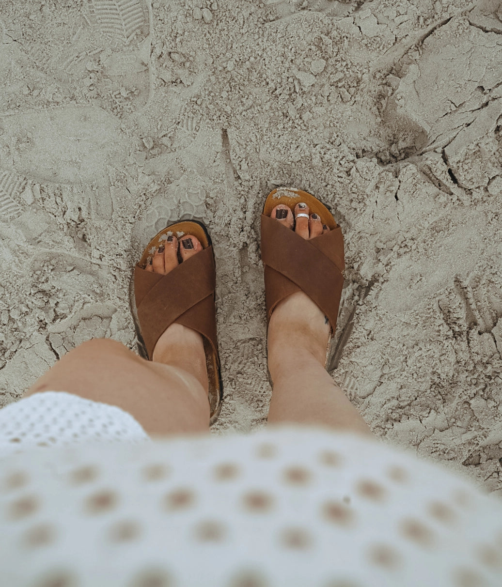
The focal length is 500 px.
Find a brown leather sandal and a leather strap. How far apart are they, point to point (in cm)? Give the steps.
Brown leather sandal: pixel (180, 301), depth ≈ 61.5 cm
Leather strap: pixel (302, 267), depth ≈ 61.6 cm
Offset across the image ≈ 15.5 cm
Depth offset = 61.6 - 61.5 = 0.1 cm
Total distance = √(offset across the image² + depth offset²) = √(15.5² + 0.1²) = 15.5 cm
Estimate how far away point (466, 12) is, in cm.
56.1
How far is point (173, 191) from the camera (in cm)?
60.0
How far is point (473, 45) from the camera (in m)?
0.56
